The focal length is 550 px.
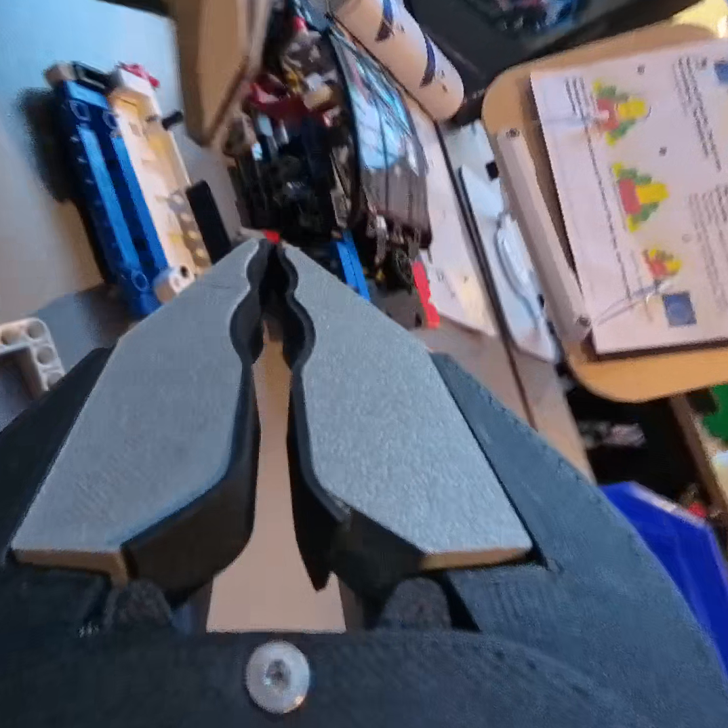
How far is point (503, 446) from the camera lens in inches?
3.33

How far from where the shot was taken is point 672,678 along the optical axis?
0.064m

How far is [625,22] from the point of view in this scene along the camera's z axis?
58.3cm

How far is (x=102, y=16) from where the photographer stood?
0.203 meters

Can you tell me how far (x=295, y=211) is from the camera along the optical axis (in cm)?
25.8

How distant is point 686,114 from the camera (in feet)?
1.796

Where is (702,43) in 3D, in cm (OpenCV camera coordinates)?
(31.6, -31.3, 55.3)

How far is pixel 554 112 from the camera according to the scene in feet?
1.783

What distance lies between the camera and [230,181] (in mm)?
253

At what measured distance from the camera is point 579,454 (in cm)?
66.8
